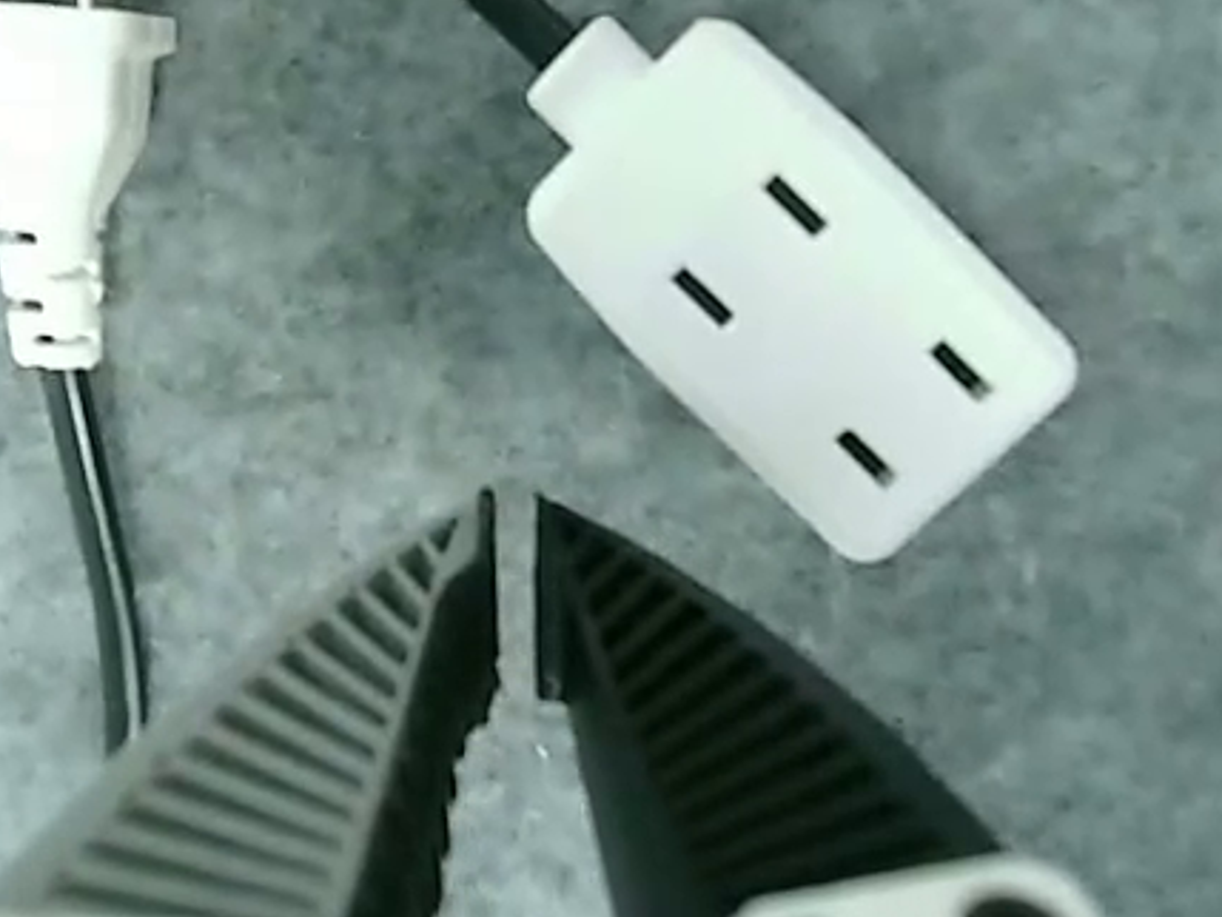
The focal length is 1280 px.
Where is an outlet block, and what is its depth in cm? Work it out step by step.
Pixel: (804, 289)
Edges: (561, 57), (978, 474)
Apparent size = √((978 - 561)² + (474 - 57)²) = 590 px
Actual size ≈ 5.7 cm
Distance from the camera = focal length × actual size / apparent size = 1280 × 5.7 / 590 = 12.4 cm
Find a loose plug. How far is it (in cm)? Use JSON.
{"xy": [35, 112], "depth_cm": 13.0}
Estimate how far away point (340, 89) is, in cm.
14.0
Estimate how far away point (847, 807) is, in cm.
8.5
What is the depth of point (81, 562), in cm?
15.5
